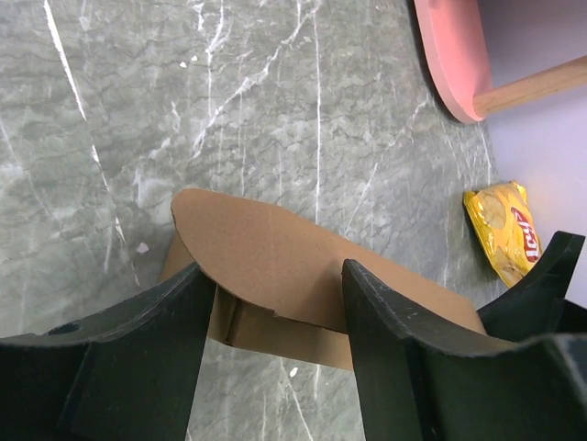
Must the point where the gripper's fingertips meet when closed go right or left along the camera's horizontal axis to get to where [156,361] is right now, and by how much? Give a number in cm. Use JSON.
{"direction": "left", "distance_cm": 2.7}

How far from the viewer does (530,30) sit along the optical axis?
55.0 centimetres

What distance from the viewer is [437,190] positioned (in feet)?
1.456

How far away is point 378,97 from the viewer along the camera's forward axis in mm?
380

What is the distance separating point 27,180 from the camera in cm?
17.1

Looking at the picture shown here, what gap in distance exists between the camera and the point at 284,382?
0.847 feet

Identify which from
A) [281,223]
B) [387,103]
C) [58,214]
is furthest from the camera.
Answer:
[387,103]

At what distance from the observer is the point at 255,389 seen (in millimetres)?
242

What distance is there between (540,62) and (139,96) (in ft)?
2.006

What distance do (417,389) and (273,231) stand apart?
97 millimetres

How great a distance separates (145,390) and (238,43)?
251 mm

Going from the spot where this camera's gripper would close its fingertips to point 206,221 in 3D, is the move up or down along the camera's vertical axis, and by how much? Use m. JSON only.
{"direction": "up", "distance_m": 0.018}

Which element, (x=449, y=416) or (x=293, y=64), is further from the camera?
(x=293, y=64)

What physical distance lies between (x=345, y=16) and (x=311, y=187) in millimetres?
192

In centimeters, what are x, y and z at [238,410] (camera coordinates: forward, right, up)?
(23.2, -3.5, -12.2)

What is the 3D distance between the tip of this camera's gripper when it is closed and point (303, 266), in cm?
1.1

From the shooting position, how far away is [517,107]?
0.589 metres

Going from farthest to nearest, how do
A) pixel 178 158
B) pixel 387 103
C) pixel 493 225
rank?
pixel 493 225 > pixel 387 103 > pixel 178 158

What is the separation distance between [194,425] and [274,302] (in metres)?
0.130

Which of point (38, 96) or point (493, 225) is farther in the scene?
point (493, 225)

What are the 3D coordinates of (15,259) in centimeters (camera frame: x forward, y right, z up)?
(16.5, -12.9, -1.7)

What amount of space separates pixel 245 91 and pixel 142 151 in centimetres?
9.4

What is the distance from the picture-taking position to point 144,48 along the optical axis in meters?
0.216

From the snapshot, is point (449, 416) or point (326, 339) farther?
point (326, 339)

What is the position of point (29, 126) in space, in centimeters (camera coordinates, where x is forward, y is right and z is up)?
(17.4, -12.9, 4.7)

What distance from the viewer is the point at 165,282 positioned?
0.366 ft

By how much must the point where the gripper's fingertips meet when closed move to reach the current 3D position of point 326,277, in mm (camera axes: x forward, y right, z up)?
(8, 21, -6)
